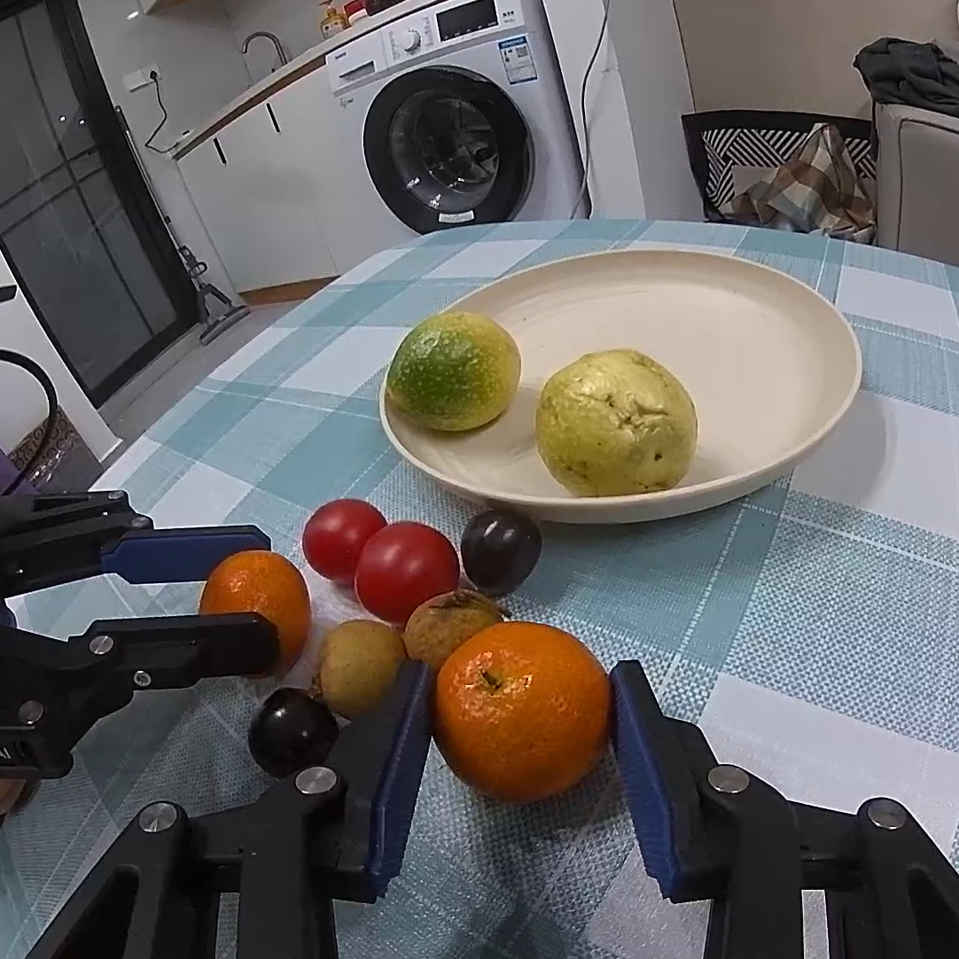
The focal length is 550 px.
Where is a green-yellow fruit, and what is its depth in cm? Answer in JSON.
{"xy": [455, 371], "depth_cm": 19.3}
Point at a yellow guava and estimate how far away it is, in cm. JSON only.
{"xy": [616, 424], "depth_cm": 14.2}
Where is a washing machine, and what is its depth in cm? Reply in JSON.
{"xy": [459, 128], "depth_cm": 117.4}
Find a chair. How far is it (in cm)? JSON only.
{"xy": [778, 163], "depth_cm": 106.8}
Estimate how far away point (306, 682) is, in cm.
16.4
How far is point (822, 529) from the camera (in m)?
0.153
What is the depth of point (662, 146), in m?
0.989
